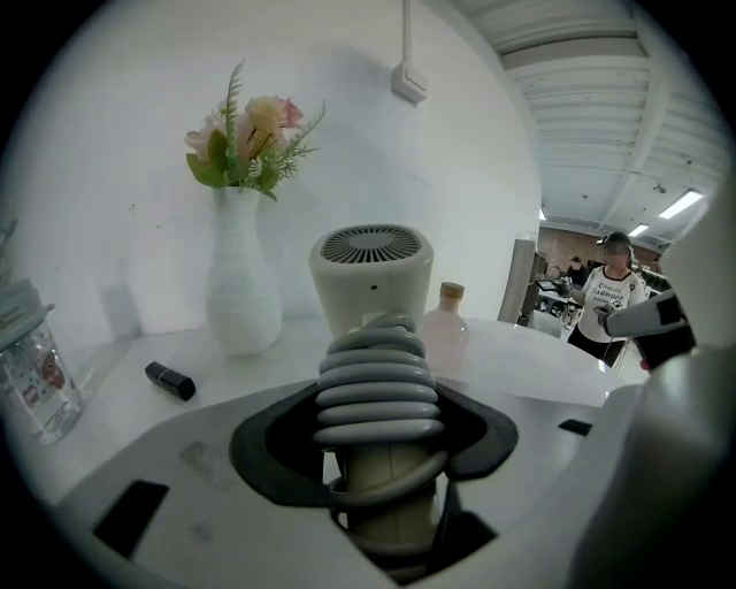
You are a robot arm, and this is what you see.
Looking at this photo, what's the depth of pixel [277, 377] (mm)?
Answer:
171
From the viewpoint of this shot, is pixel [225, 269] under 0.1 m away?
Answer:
No
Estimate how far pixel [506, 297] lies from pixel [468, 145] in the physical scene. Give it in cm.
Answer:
91.6
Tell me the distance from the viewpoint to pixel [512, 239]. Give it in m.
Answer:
0.840
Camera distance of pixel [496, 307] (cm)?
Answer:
91.6
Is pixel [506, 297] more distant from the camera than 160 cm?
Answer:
No
